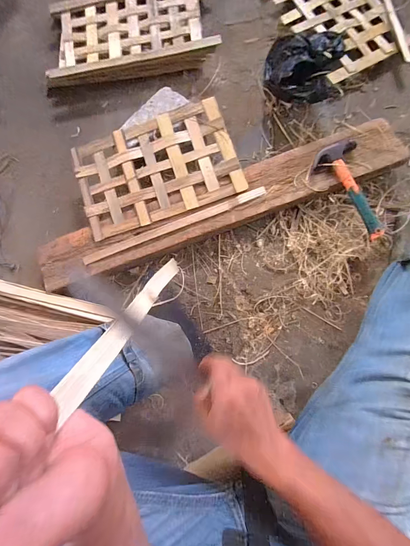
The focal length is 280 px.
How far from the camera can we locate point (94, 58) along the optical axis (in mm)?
685

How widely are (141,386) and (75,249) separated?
0.345 metres

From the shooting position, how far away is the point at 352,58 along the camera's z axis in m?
0.663

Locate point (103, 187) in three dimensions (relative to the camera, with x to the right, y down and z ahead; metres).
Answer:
(-0.226, -0.190, 0.624)

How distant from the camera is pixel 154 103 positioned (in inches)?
25.23

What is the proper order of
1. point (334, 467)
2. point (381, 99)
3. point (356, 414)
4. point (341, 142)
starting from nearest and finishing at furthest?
point (334, 467) < point (356, 414) < point (341, 142) < point (381, 99)

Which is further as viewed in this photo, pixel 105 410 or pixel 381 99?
pixel 381 99

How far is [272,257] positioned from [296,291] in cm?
9.0

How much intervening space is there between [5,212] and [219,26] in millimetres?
716

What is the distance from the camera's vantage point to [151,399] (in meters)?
0.605

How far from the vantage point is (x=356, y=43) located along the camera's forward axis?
0.667 metres

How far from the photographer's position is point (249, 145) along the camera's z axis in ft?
2.186

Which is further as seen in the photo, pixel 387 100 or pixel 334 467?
pixel 387 100

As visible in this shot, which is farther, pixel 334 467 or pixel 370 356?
pixel 370 356

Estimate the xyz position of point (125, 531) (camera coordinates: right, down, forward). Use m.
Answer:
(-0.056, 0.183, 0.197)

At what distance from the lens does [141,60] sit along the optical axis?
683mm

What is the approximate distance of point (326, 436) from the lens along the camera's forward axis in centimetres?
37.2

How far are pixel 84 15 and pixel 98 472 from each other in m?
0.972

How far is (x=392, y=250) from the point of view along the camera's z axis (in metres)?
0.583

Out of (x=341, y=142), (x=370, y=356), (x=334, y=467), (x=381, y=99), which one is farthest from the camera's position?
(x=381, y=99)

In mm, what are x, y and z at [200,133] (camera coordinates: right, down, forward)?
(-11, -309, 619)

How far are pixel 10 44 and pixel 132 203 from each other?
657 mm

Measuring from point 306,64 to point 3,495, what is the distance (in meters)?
0.784
